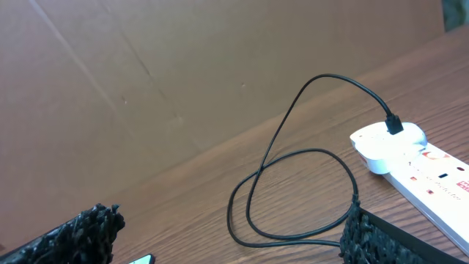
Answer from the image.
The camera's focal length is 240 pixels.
So is the white power strip left of the fingers, or right of them?

right

Find the distance between the white power strip and the camera.

241 millimeters

